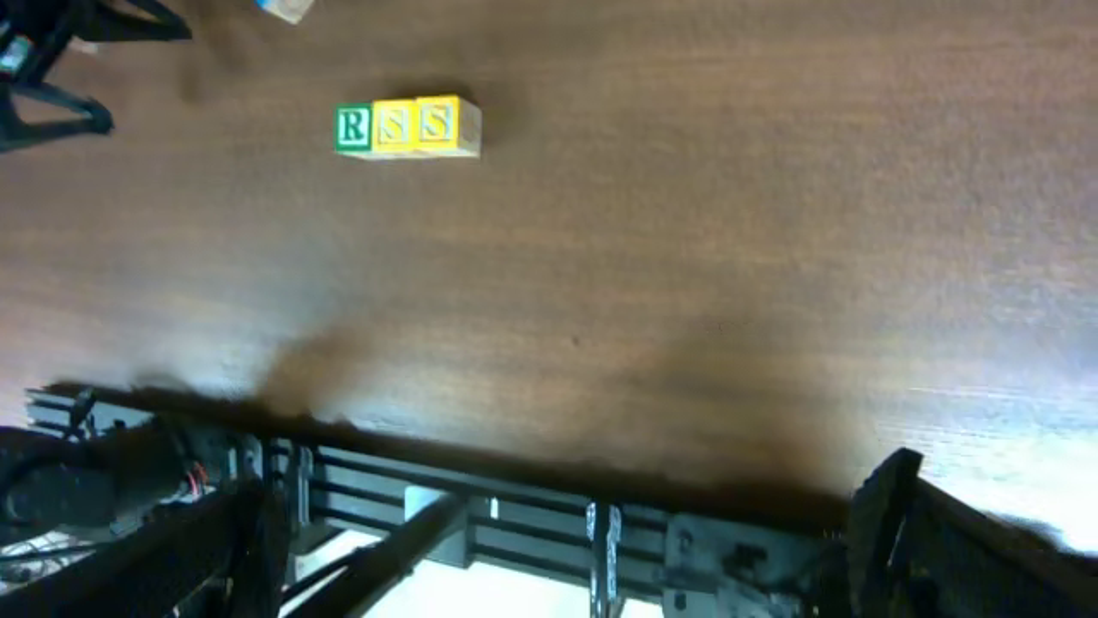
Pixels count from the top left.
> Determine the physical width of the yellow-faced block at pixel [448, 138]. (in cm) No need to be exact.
Around 4 cm, I'd say.
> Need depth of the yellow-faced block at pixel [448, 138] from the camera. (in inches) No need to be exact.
Looks like 13 in.
